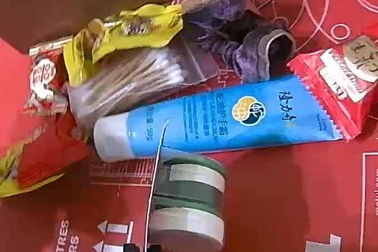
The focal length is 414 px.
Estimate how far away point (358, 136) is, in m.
0.19
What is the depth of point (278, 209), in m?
0.20
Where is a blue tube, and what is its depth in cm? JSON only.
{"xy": [215, 119], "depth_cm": 21.4}
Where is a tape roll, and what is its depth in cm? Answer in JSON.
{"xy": [190, 205], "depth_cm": 14.0}
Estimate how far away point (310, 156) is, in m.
0.20
